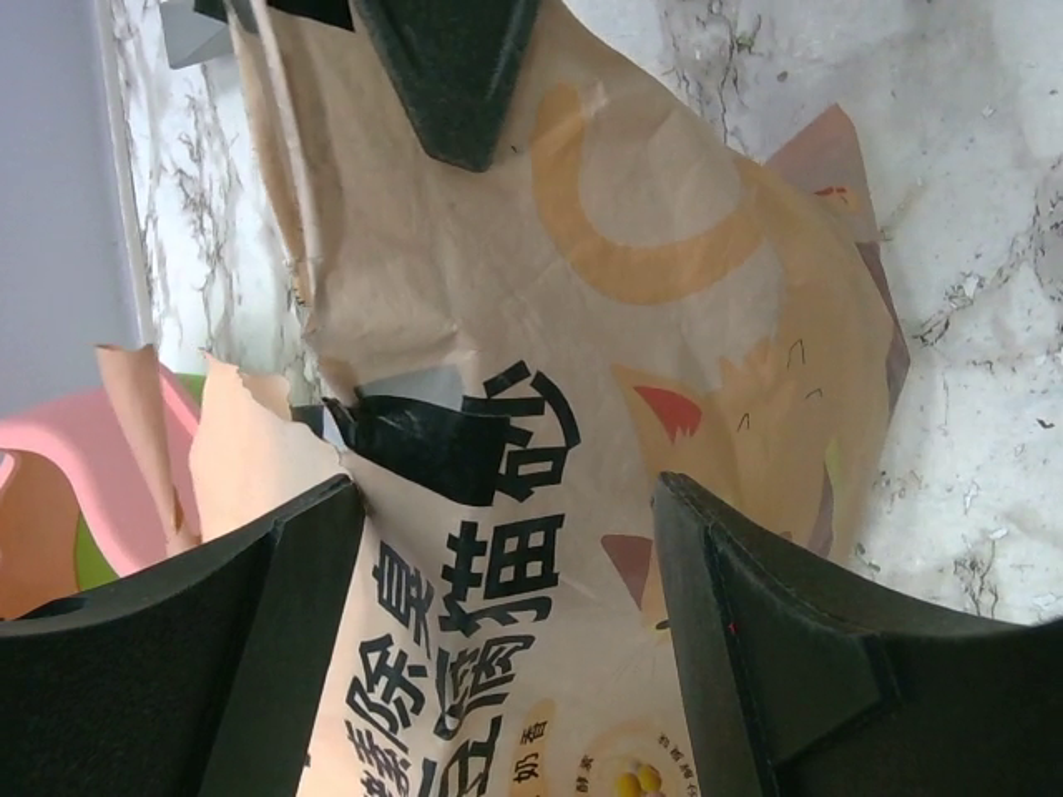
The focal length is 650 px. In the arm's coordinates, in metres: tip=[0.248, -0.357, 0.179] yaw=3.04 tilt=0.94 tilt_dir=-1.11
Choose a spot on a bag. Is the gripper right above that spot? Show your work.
Bag: at (628, 291)
Going straight down, the gripper lands at: (506, 488)
Error right in the image ≈ 0.021 m
Error up in the image ≈ 0.044 m
Image right, in the arm's axes = (cos(yaw), sin(yaw)) = (cos(3.04), sin(3.04)) = (-0.995, 0.101)
Image up, in the arm's axes = (-sin(yaw), cos(yaw)) = (-0.101, -0.995)
Move = error right × image right + error up × image up = 0.021 × (-0.995, 0.101) + 0.044 × (-0.101, -0.995) = (-0.025, -0.042) m
Goal = tip + move = (0.248, -0.357) + (-0.025, -0.042) = (0.223, -0.399) m
Distance to move = √((-0.025)² + (-0.042)²) = 0.049 m
Lined up (within 0.02 m)? 0.049 ≥ 0.02, so no
